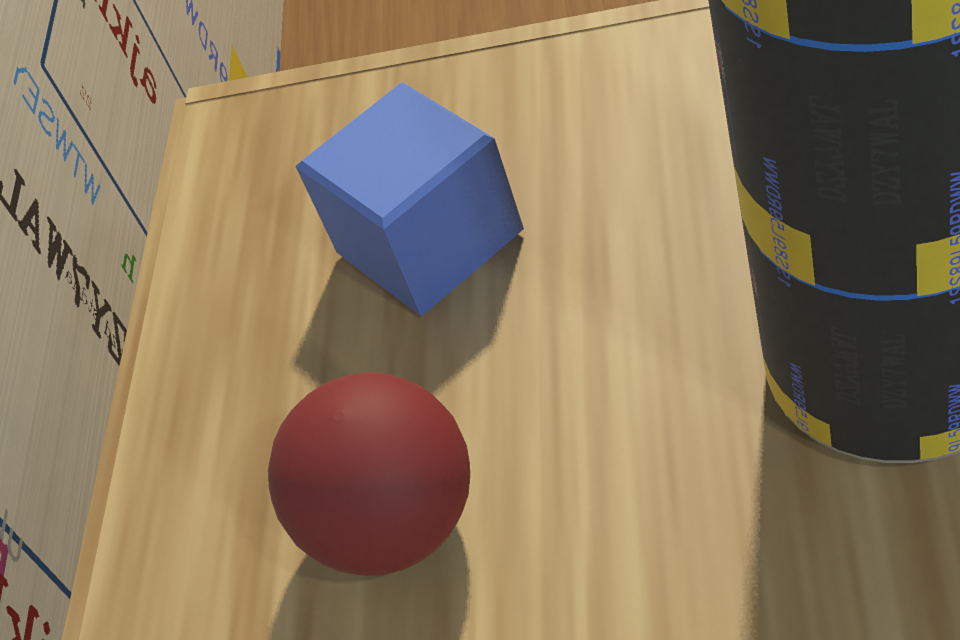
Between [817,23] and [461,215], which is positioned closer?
[817,23]

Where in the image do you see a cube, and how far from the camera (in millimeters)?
[412, 196], 314 millimeters

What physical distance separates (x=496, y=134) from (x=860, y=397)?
138 millimetres

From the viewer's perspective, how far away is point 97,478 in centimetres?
32.9

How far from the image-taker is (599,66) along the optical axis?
0.375 metres

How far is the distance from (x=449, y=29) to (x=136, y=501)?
2.429 ft

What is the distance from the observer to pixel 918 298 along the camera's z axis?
23.9 centimetres

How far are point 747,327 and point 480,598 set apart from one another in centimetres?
8.2

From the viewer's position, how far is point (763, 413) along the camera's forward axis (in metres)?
0.297

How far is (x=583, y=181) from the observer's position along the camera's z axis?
35.1 centimetres

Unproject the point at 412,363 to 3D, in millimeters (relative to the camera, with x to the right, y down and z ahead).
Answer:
(-15, 10, 328)

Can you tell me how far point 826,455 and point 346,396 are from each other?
96mm

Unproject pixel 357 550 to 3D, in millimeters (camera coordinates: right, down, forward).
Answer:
(-23, 43, 271)

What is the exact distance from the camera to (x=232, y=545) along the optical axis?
30.8cm

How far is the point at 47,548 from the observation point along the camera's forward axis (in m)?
0.550

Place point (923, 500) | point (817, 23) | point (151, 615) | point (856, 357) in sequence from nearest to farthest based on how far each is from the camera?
point (817, 23) < point (856, 357) < point (923, 500) < point (151, 615)

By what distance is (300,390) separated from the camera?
1.085 ft
